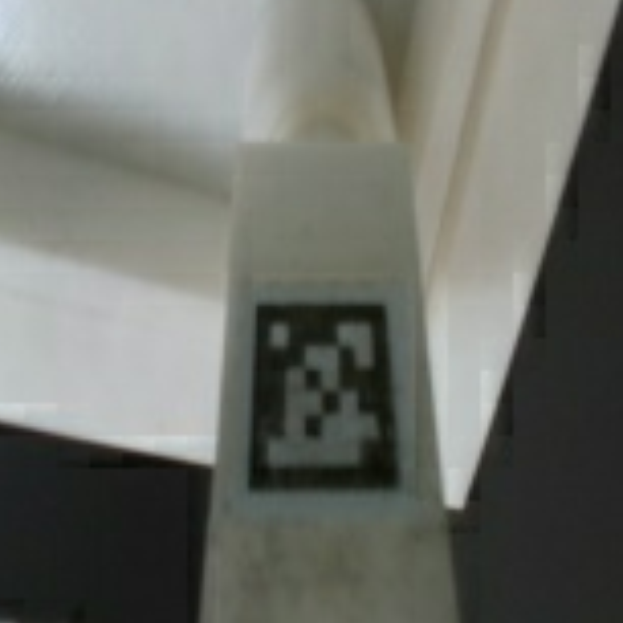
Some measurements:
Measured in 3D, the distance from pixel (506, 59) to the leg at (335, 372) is 5.3 cm.
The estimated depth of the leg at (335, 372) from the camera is 9.3 cm.
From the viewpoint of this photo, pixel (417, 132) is 13.3 cm away.
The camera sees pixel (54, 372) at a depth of 14.2 cm.
